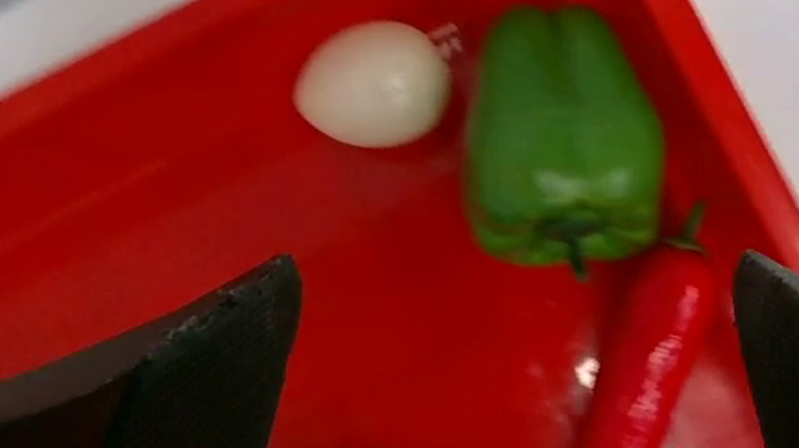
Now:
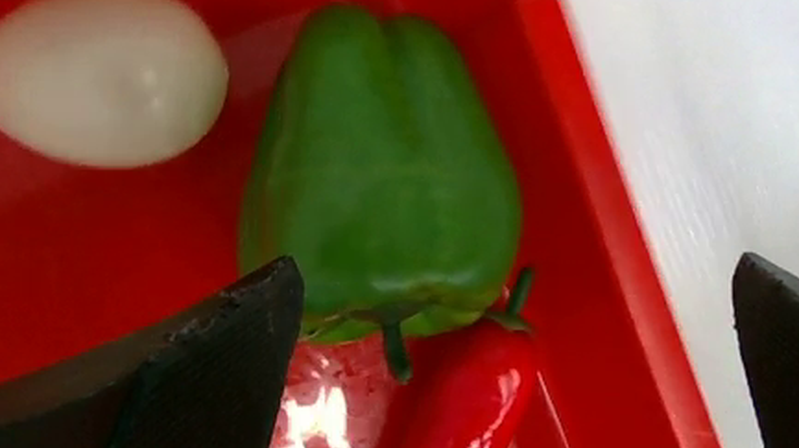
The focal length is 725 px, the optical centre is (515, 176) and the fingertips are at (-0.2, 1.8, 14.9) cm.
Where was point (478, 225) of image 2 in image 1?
[622, 151]
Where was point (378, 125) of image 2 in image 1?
[540, 85]
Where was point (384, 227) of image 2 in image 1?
[549, 159]
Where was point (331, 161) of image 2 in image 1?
[510, 116]
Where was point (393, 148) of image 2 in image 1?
[553, 100]
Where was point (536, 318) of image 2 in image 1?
[710, 242]
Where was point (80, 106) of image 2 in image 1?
[357, 106]
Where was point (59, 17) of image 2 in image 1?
[340, 51]
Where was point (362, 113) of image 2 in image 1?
[528, 78]
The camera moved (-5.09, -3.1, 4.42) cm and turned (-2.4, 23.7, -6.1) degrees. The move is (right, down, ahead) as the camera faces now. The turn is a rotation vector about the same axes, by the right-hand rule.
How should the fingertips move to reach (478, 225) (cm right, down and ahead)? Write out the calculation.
In image 1: (622, 151)
Lens distortion: small
Corrected for the turn = (622, 151) rotated by (2.4, -23.7, 6.1) degrees = (321, 115)
Disparity in x = 321 - 478 = -157 px
Pixels from centre = 321 - 515 = -194 px
Depth = (focal length * move right - pixels from centre * move ahead) / disparity = (725 * (-5.09) - (-194) * 4.42) / (-157) = (-3690.25 - (-857.48)) / (-157) = -2832.77 / (-157) = 18.0 cm
Right of the camera = (x - centre x) * depth / focal length = (478 - 515) * 18.0 / 725 = -0.9 cm
Down from the camera = (y - centre y) * depth / focal length = (225 - 176) * 18.0 / 725 = 1.2 cm
From the fingertips = (right, down, depth) - fingertips = (-0.9, 1.2, 18.0) - (-0.2, 1.8, 14.9) = (-0.7, -0.6, 3.1) cm
Between the fingers? no
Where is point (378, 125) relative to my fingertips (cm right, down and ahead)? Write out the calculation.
In image 1: (540, 85)
Lens distortion: small
Corrected for the turn = (540, 85) rotated by (2.4, -23.7, 6.1) degrees = (238, 32)
Disparity in x = 238 - 378 = -140 px
Pixels from centre = 238 - 515 = -277 px
Depth = (focal length * move right - pixels from centre * move ahead) / disparity = (725 * (-5.09) - (-277) * 4.42) / (-140) = (-3690.25 - (-1224.34)) / (-140) = -2465.91 / (-140) = 17.6 cm
Right of the camera = (x - centre x) * depth / focal length = (378 - 515) * 17.6 / 725 = -3.3 cm
Down from the camera = (y - centre y) * depth / focal length = (125 - 176) * 17.6 / 725 = -1.2 cm
From the fingertips = (right, down, depth) - fingertips = (-3.3, -1.2, 17.6) - (-0.2, 1.8, 14.9) = (-3.1, -3.0, 2.7) cm
Between the fingers? no
